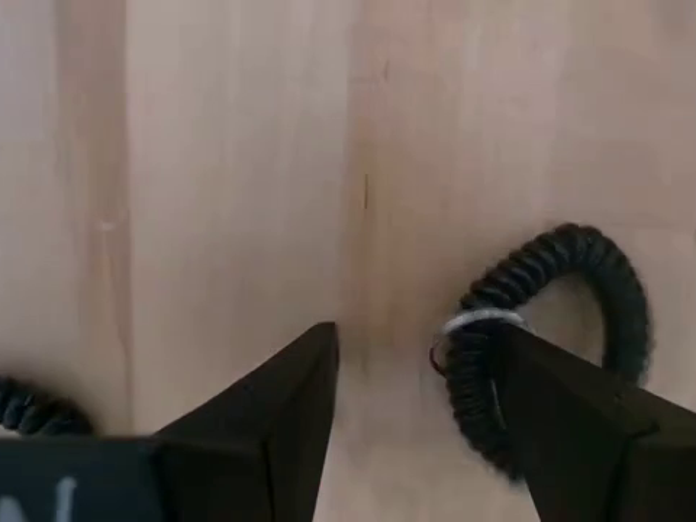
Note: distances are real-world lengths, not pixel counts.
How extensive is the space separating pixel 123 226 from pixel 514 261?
0.08m

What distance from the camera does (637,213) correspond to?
0.10 meters

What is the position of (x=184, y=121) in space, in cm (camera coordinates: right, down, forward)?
(-3.3, -2.8, 9.6)

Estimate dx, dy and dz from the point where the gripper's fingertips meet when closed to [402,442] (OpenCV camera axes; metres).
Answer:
(-0.003, 0.023, 0.002)

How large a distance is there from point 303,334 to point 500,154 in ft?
0.19

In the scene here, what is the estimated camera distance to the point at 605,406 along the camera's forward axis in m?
0.06

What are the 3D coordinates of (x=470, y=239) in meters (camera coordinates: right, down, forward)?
(0.027, -0.005, 0.103)

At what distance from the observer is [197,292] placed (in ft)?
0.34

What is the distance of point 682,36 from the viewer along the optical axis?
9.6 cm

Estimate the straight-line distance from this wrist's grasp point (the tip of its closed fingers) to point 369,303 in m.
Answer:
0.02

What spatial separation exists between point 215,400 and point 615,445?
0.06 m

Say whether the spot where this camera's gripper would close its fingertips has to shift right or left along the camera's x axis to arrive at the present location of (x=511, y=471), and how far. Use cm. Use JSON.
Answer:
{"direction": "right", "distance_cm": 2.1}

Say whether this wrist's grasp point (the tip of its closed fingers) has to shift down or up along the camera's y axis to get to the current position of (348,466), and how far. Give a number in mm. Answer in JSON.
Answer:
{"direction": "down", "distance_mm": 29}

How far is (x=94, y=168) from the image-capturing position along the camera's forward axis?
97 mm

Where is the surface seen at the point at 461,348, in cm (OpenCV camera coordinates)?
(2.4, 1.9, 9.9)

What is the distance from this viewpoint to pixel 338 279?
0.340 ft

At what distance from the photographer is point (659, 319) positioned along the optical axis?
0.355 ft

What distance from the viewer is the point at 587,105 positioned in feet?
0.32

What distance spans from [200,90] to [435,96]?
0.05 meters

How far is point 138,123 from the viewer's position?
9.6 cm
